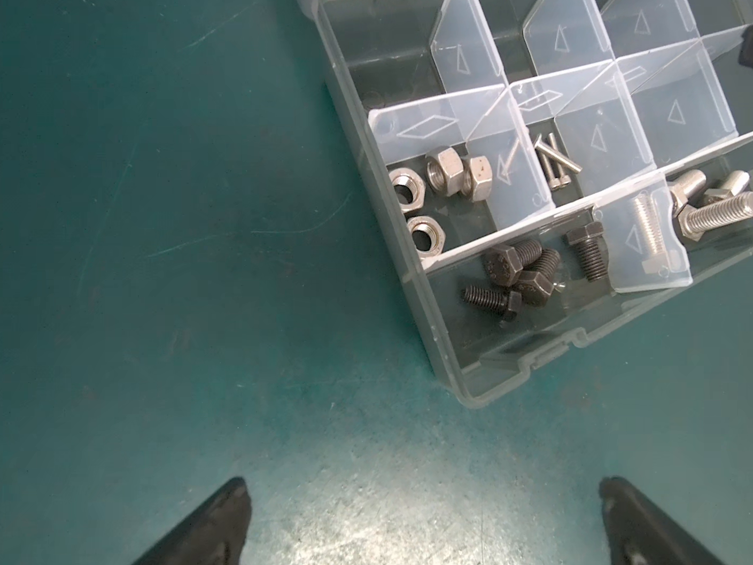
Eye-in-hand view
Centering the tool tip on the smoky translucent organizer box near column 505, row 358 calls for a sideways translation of 5cm right.
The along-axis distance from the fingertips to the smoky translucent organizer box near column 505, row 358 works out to 10cm.
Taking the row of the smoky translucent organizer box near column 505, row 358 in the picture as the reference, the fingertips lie below it.
